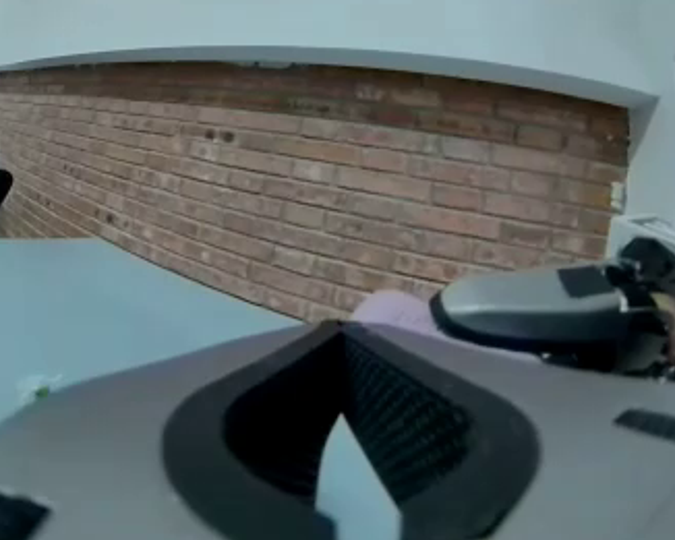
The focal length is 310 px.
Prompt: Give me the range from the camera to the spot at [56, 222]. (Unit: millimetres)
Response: 1107

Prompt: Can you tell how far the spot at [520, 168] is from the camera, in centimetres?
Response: 62.7

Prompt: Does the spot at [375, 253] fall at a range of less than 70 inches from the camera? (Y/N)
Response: Y

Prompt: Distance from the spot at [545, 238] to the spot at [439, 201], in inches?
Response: 10.3

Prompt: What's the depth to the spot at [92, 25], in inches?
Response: 29.9

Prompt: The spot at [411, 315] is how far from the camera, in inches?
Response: 5.3

